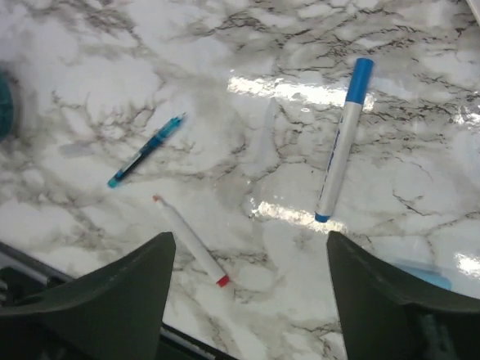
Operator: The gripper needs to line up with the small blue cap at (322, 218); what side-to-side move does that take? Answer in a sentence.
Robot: Relative to the jaws, the side-to-side position of the small blue cap at (322, 218) is 52 millimetres to the right.
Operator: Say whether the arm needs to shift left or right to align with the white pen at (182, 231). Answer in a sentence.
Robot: In the photo, the white pen at (182, 231) is found to the left of the gripper.
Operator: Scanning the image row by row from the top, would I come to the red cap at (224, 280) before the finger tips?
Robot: No.
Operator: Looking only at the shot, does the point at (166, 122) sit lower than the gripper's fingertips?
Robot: No.
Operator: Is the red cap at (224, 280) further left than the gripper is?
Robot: Yes.
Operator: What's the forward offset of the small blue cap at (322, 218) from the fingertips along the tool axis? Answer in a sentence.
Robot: For the fingertips to be even with the small blue cap at (322, 218), the arm must advance 68 millimetres.
